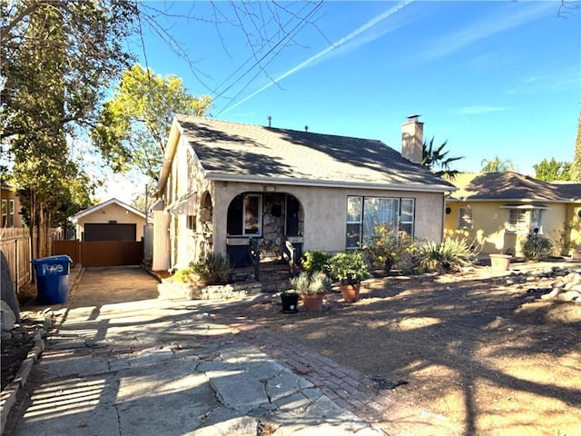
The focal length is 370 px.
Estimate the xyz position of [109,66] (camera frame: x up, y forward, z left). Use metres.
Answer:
(2.75, 6.82, 3.29)

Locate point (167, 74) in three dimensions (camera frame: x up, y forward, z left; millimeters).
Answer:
(9745, 25391, 8331)

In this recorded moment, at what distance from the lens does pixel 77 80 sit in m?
7.93

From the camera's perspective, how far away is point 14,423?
3.52m

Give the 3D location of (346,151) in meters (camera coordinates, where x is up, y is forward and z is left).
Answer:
(2.81, 15.78, -2.35)

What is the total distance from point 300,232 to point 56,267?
6868 mm

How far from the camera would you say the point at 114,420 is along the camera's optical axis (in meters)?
3.58

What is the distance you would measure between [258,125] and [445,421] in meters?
13.8

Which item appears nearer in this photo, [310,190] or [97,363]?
[97,363]

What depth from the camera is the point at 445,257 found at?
13.1m

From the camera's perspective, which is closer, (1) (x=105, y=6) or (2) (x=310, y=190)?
(1) (x=105, y=6)

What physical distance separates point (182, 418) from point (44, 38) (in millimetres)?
6764

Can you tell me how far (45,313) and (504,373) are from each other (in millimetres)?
8754

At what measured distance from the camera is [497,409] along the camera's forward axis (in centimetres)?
362

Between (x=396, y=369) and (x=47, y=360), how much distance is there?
4782 millimetres

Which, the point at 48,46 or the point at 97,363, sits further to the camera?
the point at 48,46

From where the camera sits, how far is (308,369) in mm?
4855

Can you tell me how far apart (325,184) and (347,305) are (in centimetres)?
444

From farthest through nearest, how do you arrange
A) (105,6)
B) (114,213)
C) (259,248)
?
(114,213) → (259,248) → (105,6)

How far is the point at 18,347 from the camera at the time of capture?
223 inches

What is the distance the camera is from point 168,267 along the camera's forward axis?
15.9m

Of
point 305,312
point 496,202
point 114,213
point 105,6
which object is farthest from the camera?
point 114,213

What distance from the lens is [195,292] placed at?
33.2 ft
